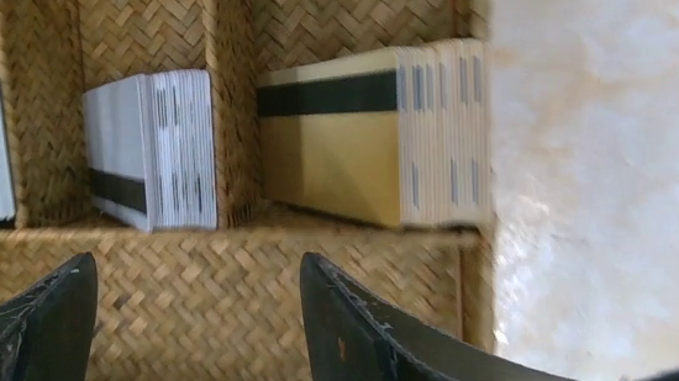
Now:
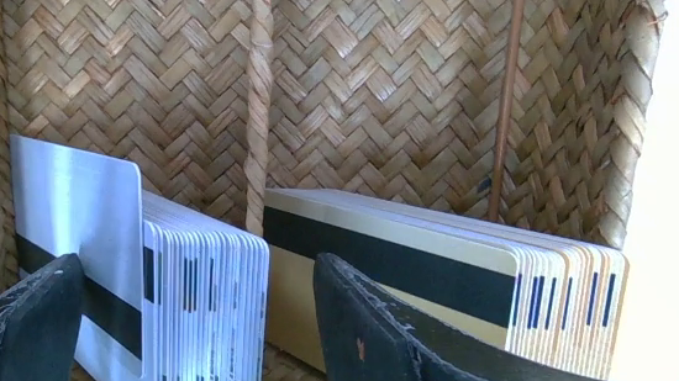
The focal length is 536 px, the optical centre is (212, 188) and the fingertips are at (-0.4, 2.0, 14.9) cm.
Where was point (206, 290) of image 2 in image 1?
[172, 110]
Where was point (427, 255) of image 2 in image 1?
[349, 80]
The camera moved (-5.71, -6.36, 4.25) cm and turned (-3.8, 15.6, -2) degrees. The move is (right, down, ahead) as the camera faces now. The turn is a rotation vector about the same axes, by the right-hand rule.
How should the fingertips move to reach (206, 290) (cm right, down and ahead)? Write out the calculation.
In image 1: (172, 110)
Lens distortion: small
Corrected for the turn = (172, 110) rotated by (3.8, -15.6, 2) degrees = (20, 63)
Shift in y = 63 - 290 = -227 px
Pixels from centre = 63 - 188 = -125 px
Depth = (focal length × move down - pixels from centre × move ahead) / shift = (536 × (-6.36) - (-125) × 4.25) / (-227) = (-3408.96 - (-531.25)) / (-227) = -2877.71 / (-227) = 12.7 cm
Right of the camera = (x - centre x) × depth / focal length = (206 - 212) × 12.7 / 536 = -0.1 cm
Down from the camera = (y - centre y) × depth / focal length = (290 - 188) × 12.7 / 536 = 2.4 cm
From the fingertips = (right, down, depth) - fingertips = (-0.1, 2.4, 12.7) - (-0.4, 2.0, 14.9) = (0.3, 0.4, -2.2) cm
Between the fingers? maybe
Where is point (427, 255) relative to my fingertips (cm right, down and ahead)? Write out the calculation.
In image 1: (349, 80)
Lens distortion: small
Corrected for the turn = (349, 80) rotated by (3.8, -15.6, 2) degrees = (205, 49)
Shift in x = 205 - 427 = -222 px
Pixels from centre = 205 - 212 = -7 px
Depth = (focal length × move right - pixels from centre × move ahead) / shift = (536 × (-5.71) - (-7) × 4.25) / (-222) = (-3060.56 - (-29.75)) / (-222) = -3030.81 / (-222) = 13.7 cm
Right of the camera = (x - centre x) × depth / focal length = (427 - 212) × 13.7 / 536 = 5.5 cm
Down from the camera = (y - centre y) × depth / focal length = (255 - 188) × 13.7 / 536 = 1.7 cm
From the fingertips = (right, down, depth) - fingertips = (5.5, 1.7, 13.7) - (-0.4, 2.0, 14.9) = (5.9, -0.3, -1.2) cm
Between the fingers? no
